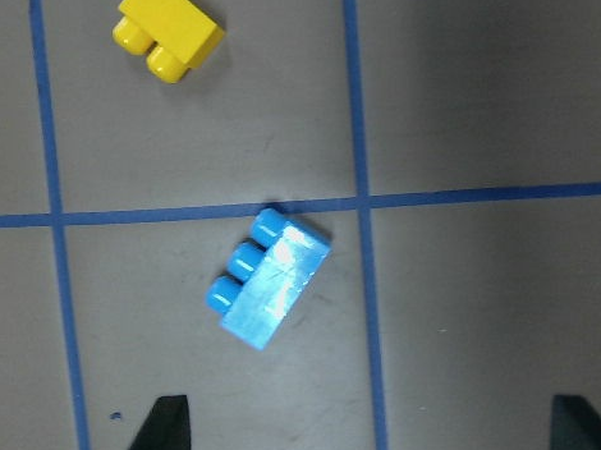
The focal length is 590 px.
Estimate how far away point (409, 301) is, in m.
0.466
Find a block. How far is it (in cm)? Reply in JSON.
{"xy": [271, 270], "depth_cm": 43.5}
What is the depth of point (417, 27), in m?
0.450
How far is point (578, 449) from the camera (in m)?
0.130
